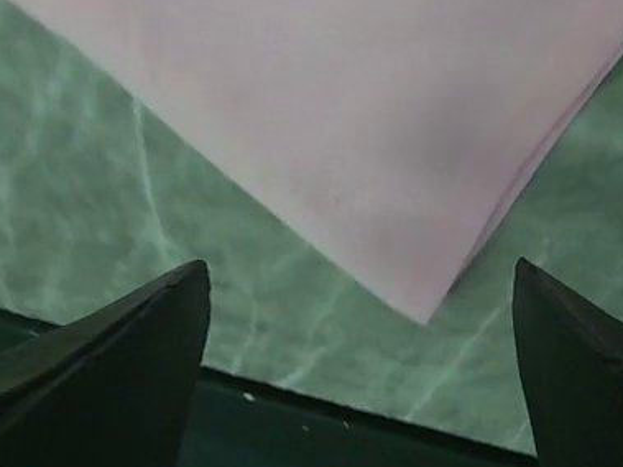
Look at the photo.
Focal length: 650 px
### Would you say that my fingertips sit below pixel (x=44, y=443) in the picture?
no

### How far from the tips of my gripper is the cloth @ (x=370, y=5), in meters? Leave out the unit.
0.09

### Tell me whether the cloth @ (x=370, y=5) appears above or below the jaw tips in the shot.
above

